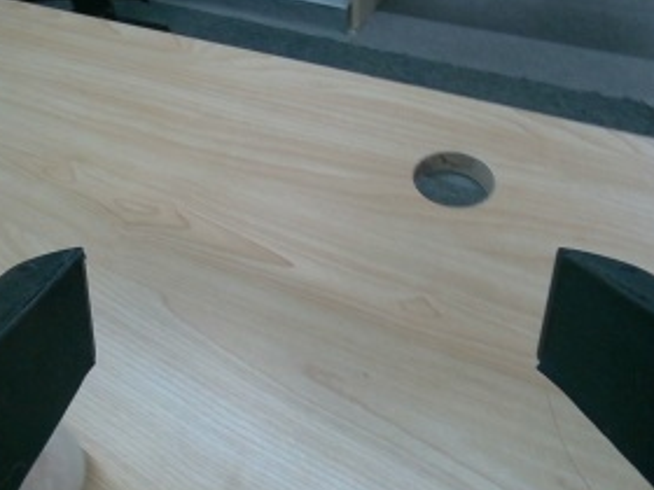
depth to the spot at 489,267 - 291 millimetres
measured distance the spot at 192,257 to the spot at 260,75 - 185 millimetres
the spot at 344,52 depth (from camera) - 1459 millimetres
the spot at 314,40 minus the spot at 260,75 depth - 1093 millimetres
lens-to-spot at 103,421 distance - 236 millimetres
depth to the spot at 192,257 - 296 millimetres
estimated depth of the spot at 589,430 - 237 millimetres
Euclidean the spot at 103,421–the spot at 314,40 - 1443 millimetres
